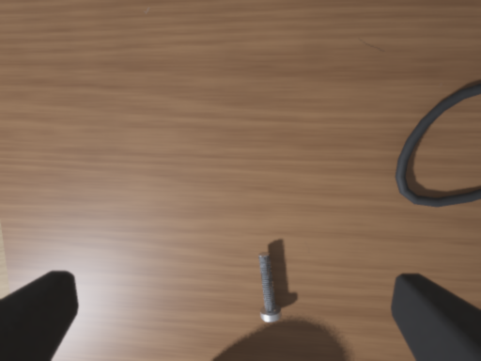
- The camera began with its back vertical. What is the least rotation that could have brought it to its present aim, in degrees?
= 77
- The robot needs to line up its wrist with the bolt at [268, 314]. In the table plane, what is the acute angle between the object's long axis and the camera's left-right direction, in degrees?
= 83
